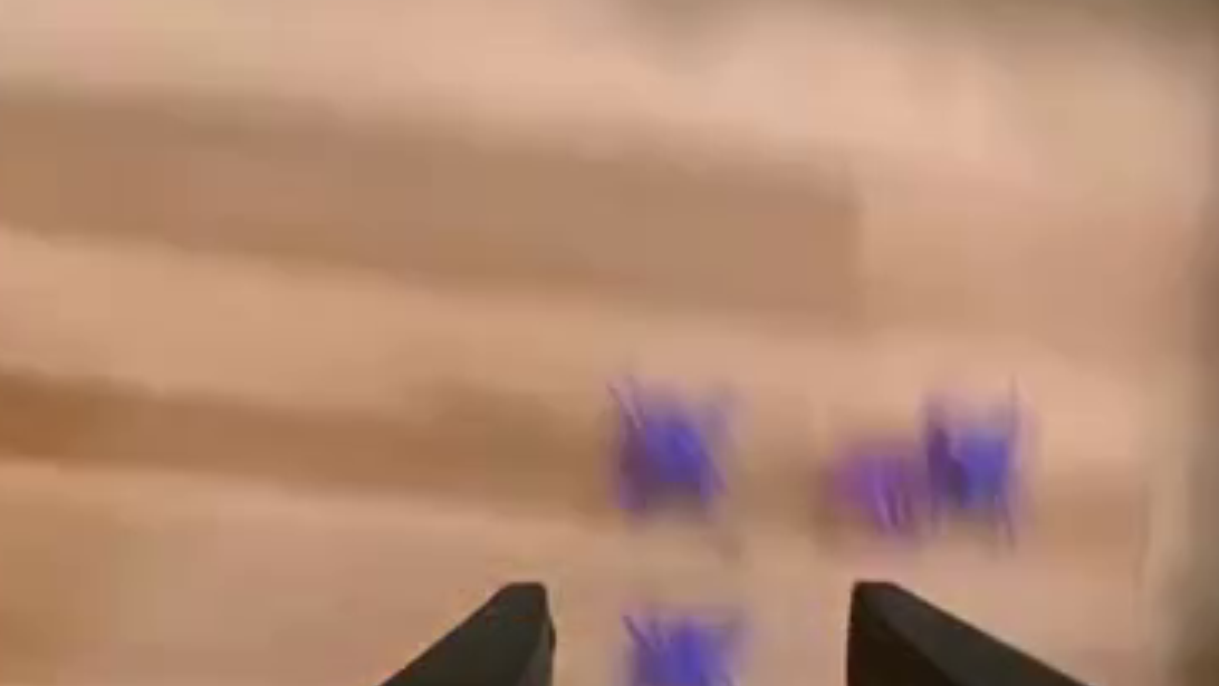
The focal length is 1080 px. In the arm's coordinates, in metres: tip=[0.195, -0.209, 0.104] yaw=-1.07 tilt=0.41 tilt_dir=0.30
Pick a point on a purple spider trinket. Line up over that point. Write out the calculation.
Purple spider trinket: pixel (684, 644)
Where the gripper would land: (617, 554)
Error right in the image ≈ 0.014 m
Error up in the image ≈ -0.019 m
Image right, in the arm's axes = (cos(yaw), sin(yaw)) = (cos(-1.07), sin(-1.07)) = (0.480, -0.877)
Image up, in the arm's axes = (-sin(yaw), cos(yaw)) = (0.877, 0.480)
Move = error right × image right + error up × image up = 0.014 × (0.480, -0.877) + (-0.019) × (0.877, 0.480) = (-0.010, -0.021) m
Target = tip + move = (0.195, -0.209) + (-0.010, -0.021) = (0.185, -0.230) m
Length of the move = √((-0.010)² + (-0.021)²) = 0.023 m
Lined up to begin with (within 0.02 m)? 0.023 ≥ 0.02, so no
